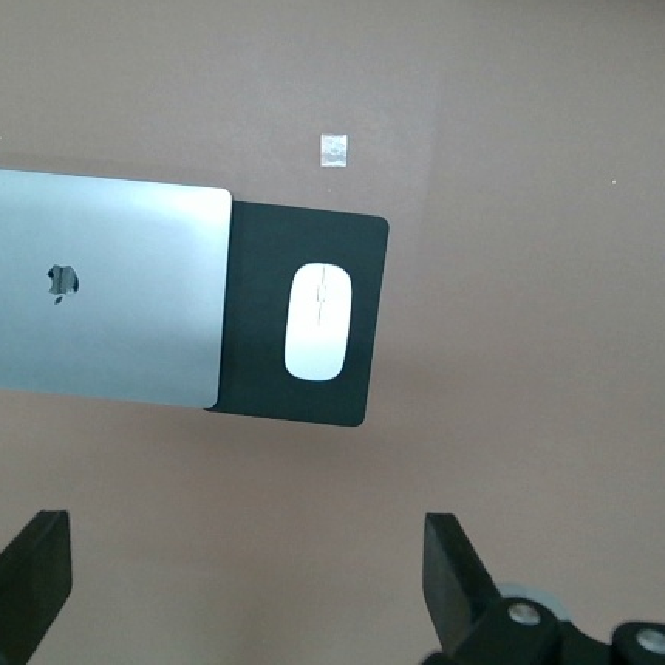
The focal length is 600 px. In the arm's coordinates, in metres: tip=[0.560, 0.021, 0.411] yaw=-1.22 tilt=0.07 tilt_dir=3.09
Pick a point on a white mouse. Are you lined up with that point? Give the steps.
White mouse: at (317, 328)
Spot straight below the gripper: (287, 299)
Gap right in the image ≈ 0.029 m
Gap up in the image ≈ -0.030 m
Image right, in the arm's axes = (cos(yaw), sin(yaw)) = (cos(-1.22), sin(-1.22)) = (0.344, -0.939)
Image up, in the arm's axes = (-sin(yaw), cos(yaw)) = (0.939, 0.344)
Move = gap right * image right + gap up * image up = 0.029 * (0.344, -0.939) + (-0.030) * (0.939, 0.344) = (-0.018, -0.038) m
Goal = tip + move = (0.560, 0.021) + (-0.018, -0.038) = (0.542, -0.017) m
Length of the move = sqrt((-0.018)^2 + (-0.038)^2) = 0.042 m
Lined up (within 0.02 m)? 0.042 >= 0.02, so no
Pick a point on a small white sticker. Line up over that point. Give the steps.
Small white sticker: at (331, 143)
Spot straight below the gripper: (287, 299)
Gap right in the image ≈ 0.044 m
Gap up in the image ≈ 0.146 m
Image right, in the arm's axes = (cos(yaw), sin(yaw)) = (cos(-1.22), sin(-1.22)) = (0.344, -0.939)
Image up, in the arm's axes = (-sin(yaw), cos(yaw)) = (0.939, 0.344)
Move = gap right * image right + gap up * image up = 0.044 * (0.344, -0.939) + 0.146 * (0.939, 0.344) = (0.152, 0.009) m
Goal = tip + move = (0.560, 0.021) + (0.152, 0.009) = (0.712, 0.030) m
Length of the move = sqrt(0.152^2 + 0.009^2) = 0.152 m
Lined up before moving (within 0.02 m)? 0.152 >= 0.02, so no
